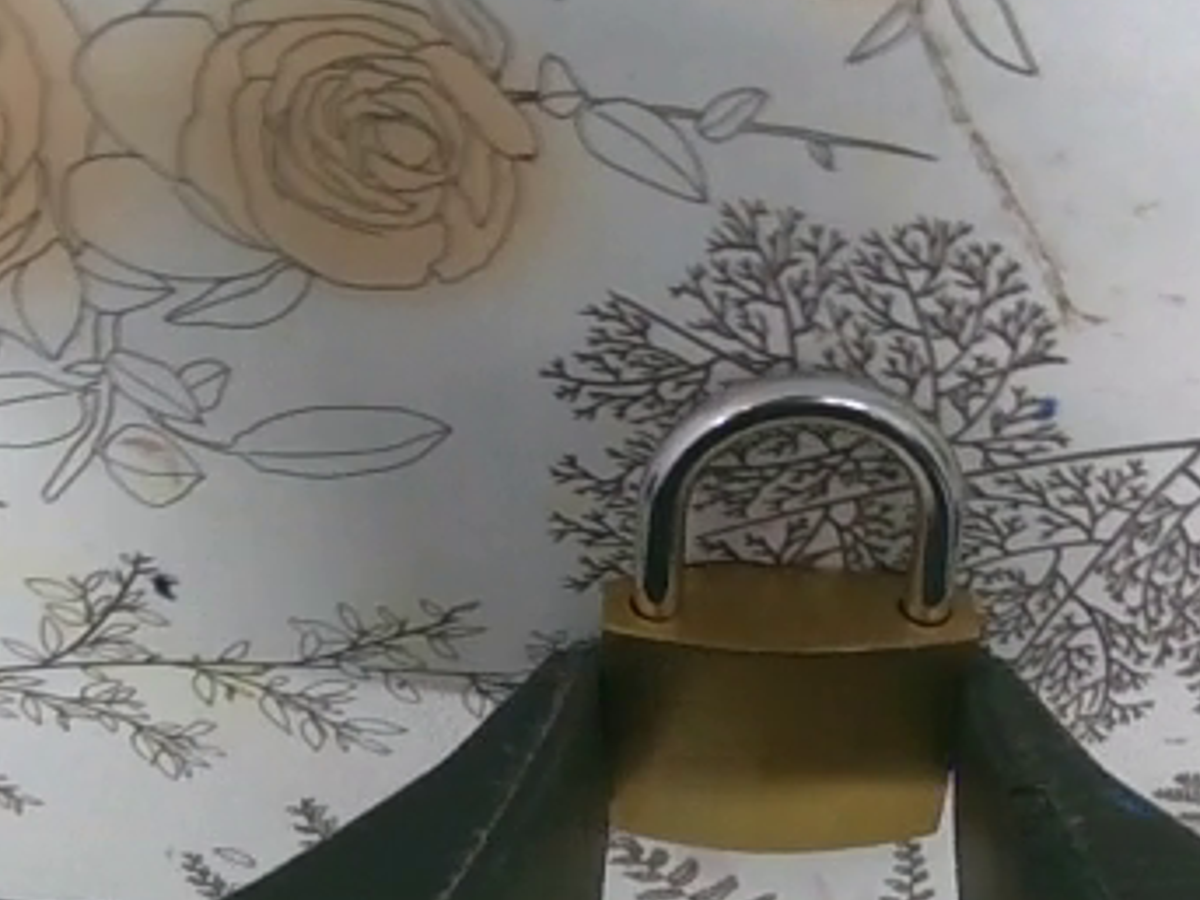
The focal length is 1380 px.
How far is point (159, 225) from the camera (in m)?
0.114
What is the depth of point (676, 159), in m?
0.111
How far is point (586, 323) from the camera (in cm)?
12.1
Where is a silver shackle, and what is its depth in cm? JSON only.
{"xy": [834, 400], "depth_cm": 12.3}
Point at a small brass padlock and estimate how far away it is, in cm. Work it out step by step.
Position in the image: (778, 698)
Edge pixels: (603, 614), (977, 614)
Apparent span = 977 - 603 = 374 px
Physical span: about 3.7 cm
Depth = focal length * physical span / apparent span = 1380 * 3.7 / 374 = 13.7 cm
